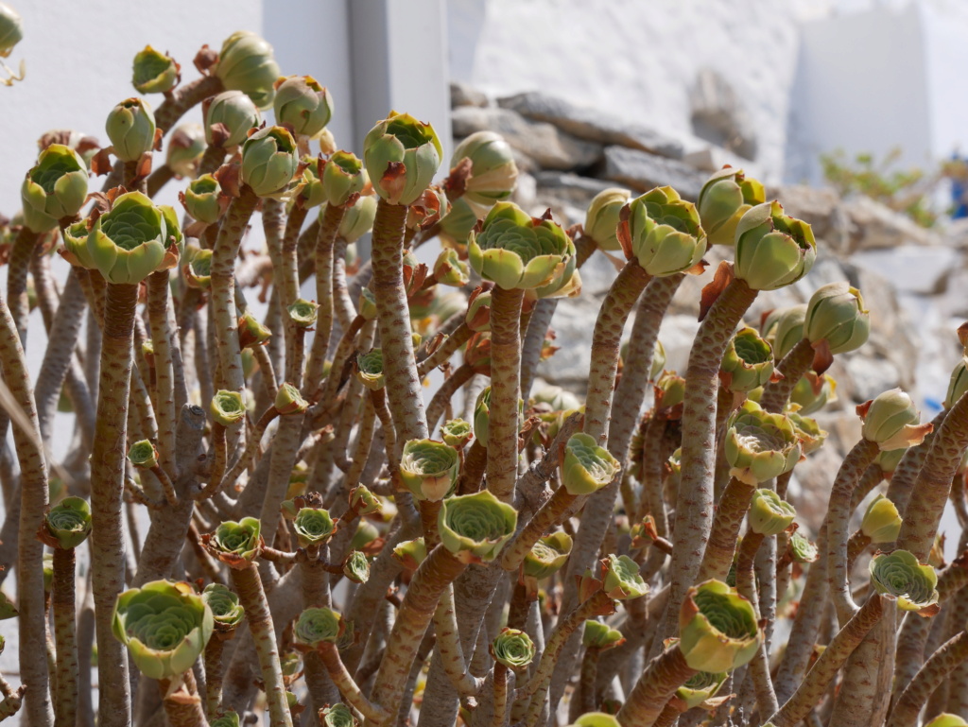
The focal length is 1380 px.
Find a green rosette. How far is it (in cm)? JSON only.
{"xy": [163, 628], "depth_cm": 85.3}
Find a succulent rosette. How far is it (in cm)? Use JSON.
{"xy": [520, 249], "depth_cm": 90.7}
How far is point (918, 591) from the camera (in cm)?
99.6
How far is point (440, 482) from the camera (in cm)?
92.3
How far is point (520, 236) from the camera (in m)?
0.912
